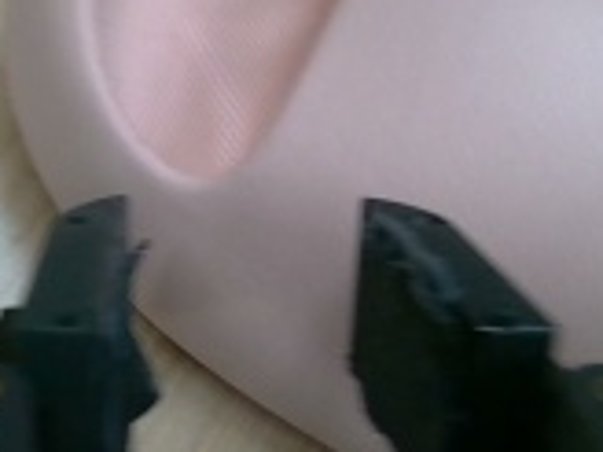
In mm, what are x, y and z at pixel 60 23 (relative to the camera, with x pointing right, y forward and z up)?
(-44, 143, 37)

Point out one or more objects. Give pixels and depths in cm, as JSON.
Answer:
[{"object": "pink slipper", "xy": [490, 71], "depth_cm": 14.1}]

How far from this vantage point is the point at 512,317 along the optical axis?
0.082 metres

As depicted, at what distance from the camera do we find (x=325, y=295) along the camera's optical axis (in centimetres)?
13.8

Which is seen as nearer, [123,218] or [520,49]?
[123,218]

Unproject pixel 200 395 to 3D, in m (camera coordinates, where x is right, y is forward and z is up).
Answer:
(-0.021, 0.160, -0.034)

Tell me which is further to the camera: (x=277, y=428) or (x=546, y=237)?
(x=277, y=428)

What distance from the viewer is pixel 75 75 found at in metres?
0.141

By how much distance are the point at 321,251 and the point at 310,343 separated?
0.017 meters

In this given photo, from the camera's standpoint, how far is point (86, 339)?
7.4cm

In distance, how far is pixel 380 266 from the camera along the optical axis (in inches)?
3.93

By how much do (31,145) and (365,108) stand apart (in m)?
0.064

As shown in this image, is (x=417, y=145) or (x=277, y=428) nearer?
(x=417, y=145)

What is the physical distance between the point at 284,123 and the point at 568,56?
48 mm

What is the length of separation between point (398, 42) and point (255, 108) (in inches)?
1.33

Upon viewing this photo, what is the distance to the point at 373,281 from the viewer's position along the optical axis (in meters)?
0.102

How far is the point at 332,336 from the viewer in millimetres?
138

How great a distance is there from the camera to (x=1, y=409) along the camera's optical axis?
0.066m
